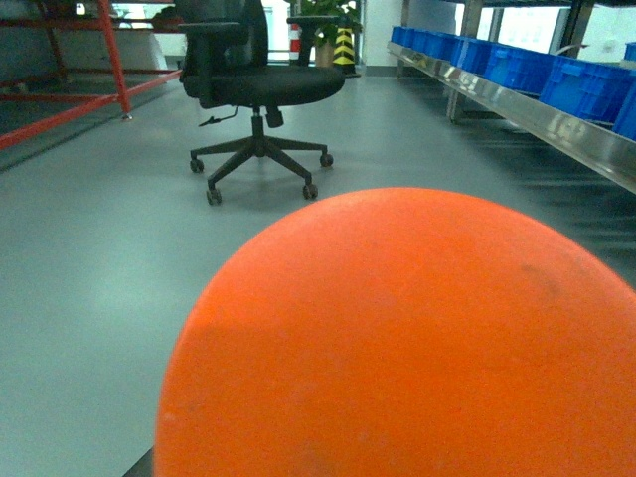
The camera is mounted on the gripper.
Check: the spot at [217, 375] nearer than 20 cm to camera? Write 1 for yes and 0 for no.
1
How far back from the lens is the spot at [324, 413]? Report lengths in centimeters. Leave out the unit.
6.7
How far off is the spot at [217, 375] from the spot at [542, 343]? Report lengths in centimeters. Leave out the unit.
6.0
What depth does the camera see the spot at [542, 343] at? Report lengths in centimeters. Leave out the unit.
7.3
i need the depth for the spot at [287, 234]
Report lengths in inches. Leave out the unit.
3.7
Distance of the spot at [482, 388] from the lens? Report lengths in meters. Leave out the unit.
0.068
